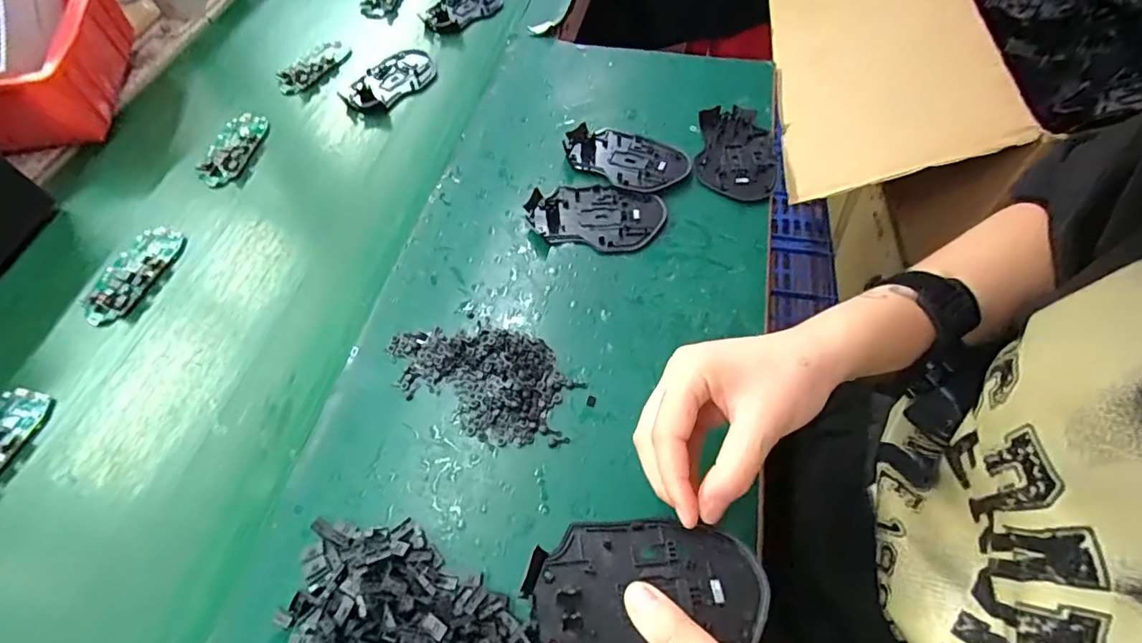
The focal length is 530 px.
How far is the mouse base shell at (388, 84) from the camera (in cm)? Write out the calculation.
Edge pixels: (348, 106), (431, 57)
Real size ≈ 10.7 cm
Size in pixels = √((431 - 348)² + (106 - 57)²) = 96 px
Distance = focal length · real size / size in pixels = 530 · 10.7 / 96 = 59.1 cm
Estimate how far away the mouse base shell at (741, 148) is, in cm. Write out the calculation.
Edge pixels: (736, 106), (737, 201)
Real size ≈ 8.9 cm
Size in pixels = √((737 - 736)² + (201 - 106)²) = 95 px
Distance = focal length · real size / size in pixels = 530 · 8.9 / 95 = 49.7 cm
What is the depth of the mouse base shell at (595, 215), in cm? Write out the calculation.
Edge pixels: (523, 206), (662, 228)
Real size ≈ 12.2 cm
Size in pixels = √((662 - 523)² + (228 - 206)²) = 141 px
Distance = focal length · real size / size in pixels = 530 · 12.2 / 141 = 45.9 cm
